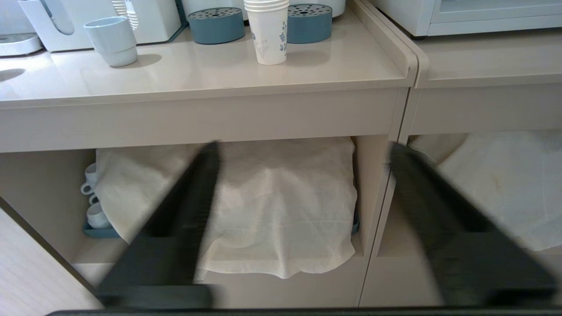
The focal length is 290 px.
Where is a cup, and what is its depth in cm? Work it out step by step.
Location: (108, 30)
Endpoints: (103, 18), (124, 65)
Size in the image = sqrt((124 - 103)^2 + (65 - 18)^2) = 51 px
Actual size ≈ 9.3 cm
Depth = focal length * actual size / size in the image = 290 * 9.3 / 51 = 52.9 cm
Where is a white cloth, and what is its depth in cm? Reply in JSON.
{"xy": [282, 222], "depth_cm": 72.0}
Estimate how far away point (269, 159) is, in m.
0.72
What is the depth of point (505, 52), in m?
0.47
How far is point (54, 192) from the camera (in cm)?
73.7
